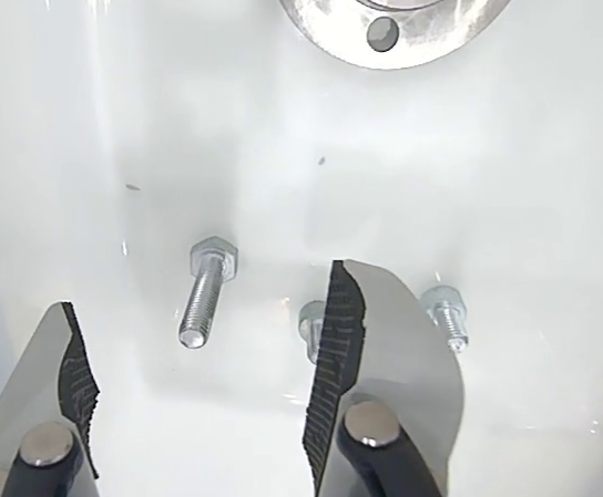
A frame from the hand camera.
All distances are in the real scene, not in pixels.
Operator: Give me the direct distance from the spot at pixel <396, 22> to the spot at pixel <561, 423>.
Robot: Approximately 15.0 cm
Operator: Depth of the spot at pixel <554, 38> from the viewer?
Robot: Approximately 13.2 cm
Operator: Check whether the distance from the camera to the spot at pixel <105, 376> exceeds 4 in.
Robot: Yes
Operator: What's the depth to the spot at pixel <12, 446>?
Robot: Approximately 8.2 cm
